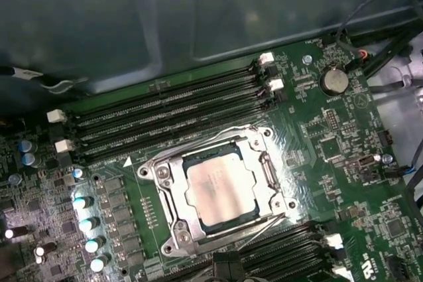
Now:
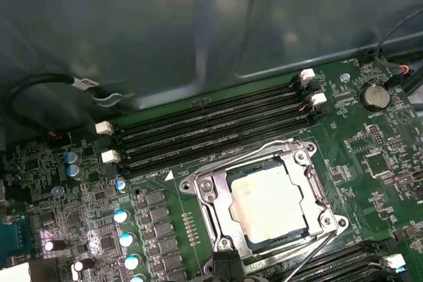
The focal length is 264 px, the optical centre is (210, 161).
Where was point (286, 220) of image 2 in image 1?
[239, 204]
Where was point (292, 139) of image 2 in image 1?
[249, 125]
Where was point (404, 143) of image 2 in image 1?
[358, 128]
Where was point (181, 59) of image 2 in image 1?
[131, 46]
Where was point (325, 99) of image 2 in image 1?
[282, 86]
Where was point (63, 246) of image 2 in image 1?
[25, 232]
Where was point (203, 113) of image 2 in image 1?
[161, 98]
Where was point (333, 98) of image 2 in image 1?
[293, 81]
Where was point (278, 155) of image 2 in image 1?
[234, 141]
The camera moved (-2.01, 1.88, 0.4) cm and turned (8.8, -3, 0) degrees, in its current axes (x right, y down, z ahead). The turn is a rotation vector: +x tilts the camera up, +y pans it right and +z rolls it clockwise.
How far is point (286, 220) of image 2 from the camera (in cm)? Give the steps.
In image 1: (239, 204)
Lens distortion: small
With the camera's turn undone = (239, 204) rotated by (-8.8, 3, 0) degrees = (254, 248)
Shift in x = 254 - 286 = -32 px
Pixels from centre = 254 - 210 = 44 px
Depth = (focal length * move right - pixels from centre * move ahead) / shift = (264 * (-2.01) - 44 * 0.4) / (-32) = (-530.64 - 17.6) / (-32) = -548.24 / (-32) = 17.1 cm
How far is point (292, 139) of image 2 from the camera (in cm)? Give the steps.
In image 1: (249, 125)
Lens distortion: small
With the camera's turn undone = (249, 125) rotated by (-8.8, 3, 0) degrees = (263, 166)
Shift in x = 263 - 292 = -29 px
Pixels from centre = 263 - 210 = 53 px
Depth = (focal length * move right - pixels from centre * move ahead) / shift = (264 * (-2.01) - 53 * 0.4) / (-29) = (-530.64 - 21.2) / (-29) = -551.84 / (-29) = 19.0 cm
